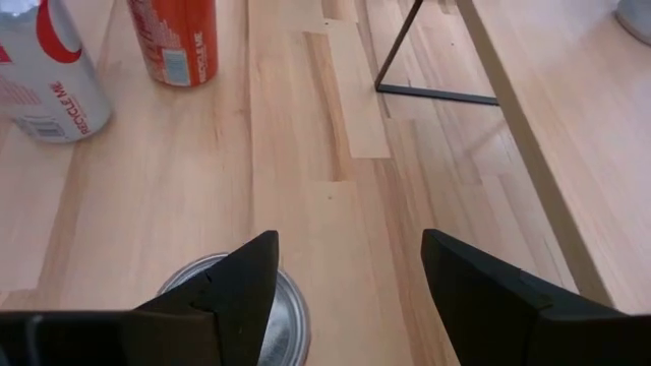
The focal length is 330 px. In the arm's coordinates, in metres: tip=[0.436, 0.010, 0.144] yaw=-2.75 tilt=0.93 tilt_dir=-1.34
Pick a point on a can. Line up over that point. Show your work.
Can: pixel (175, 23)
Where the gripper would land: (294, 319)
Error right in the image ≈ -0.109 m
Error up in the image ≈ 0.191 m
Image right, in the arm's axes = (cos(yaw), sin(yaw)) = (cos(-2.75), sin(-2.75)) = (-0.924, -0.382)
Image up, in the arm's axes = (-sin(yaw), cos(yaw)) = (0.382, -0.924)
Move = error right × image right + error up × image up = -0.109 × (-0.924, -0.382) + 0.191 × (0.382, -0.924) = (0.174, -0.135) m
Target = tip + move = (0.436, 0.010) + (0.174, -0.135) = (0.610, -0.125) m
Length of the move = √(0.174² + (-0.135)²) = 0.220 m
Lined up before the move (within 0.02 m)? 0.220 ≥ 0.02, so no
